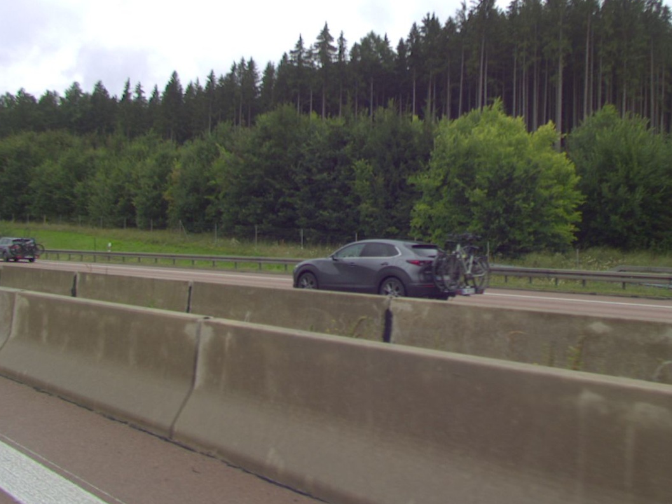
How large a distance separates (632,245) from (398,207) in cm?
1603

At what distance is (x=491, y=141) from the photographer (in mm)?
39310

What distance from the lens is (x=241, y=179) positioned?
52.8m

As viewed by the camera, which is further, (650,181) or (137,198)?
(137,198)

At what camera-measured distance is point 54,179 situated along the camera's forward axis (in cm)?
8099

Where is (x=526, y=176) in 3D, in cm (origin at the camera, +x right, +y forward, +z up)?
(1147, 3749, 444)

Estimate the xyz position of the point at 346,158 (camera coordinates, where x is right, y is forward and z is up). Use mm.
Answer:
(831, 47767, 6894)

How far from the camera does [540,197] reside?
3872cm

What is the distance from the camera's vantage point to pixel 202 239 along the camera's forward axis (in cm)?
5903

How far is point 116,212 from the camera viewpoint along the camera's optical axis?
71453 mm

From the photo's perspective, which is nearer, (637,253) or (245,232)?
(637,253)

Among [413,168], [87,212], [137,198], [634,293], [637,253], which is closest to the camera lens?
[634,293]

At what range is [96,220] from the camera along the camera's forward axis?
75.8m

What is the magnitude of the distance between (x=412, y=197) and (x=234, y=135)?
24575 mm

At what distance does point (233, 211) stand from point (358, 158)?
11.9 metres

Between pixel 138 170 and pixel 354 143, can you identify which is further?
pixel 138 170

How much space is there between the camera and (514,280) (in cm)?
1178

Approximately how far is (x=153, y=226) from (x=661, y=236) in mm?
47279

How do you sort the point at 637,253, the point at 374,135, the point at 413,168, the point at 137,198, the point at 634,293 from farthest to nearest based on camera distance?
the point at 137,198 → the point at 374,135 → the point at 413,168 → the point at 637,253 → the point at 634,293

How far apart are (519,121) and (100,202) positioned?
1937 inches

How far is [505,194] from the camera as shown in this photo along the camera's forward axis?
125ft

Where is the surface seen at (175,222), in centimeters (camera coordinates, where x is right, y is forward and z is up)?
(-1537, 6182, 283)

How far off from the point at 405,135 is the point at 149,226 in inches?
1253
